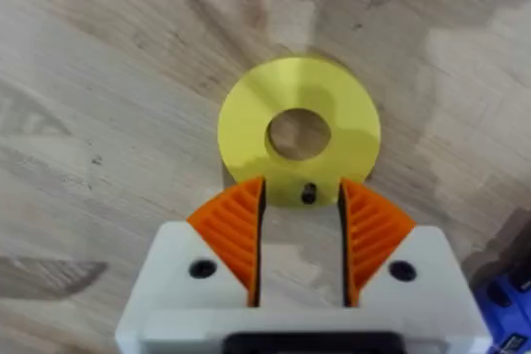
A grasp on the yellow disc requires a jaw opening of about 9 centimeters.
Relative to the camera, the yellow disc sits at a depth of 18 centimeters.
